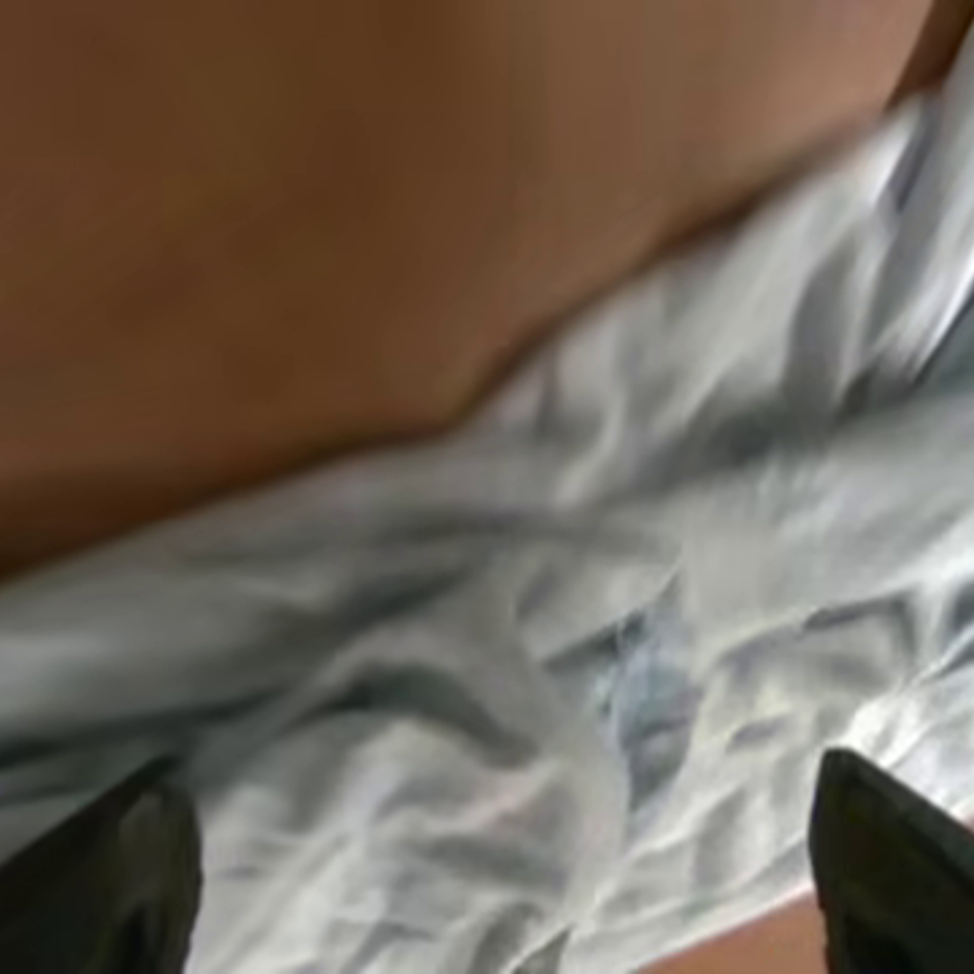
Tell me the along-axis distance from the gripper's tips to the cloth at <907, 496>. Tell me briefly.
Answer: Close to 13.8 cm.
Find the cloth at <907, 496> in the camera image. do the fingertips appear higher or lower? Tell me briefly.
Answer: The fingertips are lower in the camera image.
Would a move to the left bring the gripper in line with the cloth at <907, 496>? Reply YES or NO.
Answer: NO
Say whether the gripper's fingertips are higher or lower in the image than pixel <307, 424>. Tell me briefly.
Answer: The gripper's fingertips are lower in the image.
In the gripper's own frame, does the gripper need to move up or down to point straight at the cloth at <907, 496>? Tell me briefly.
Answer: Shift down.
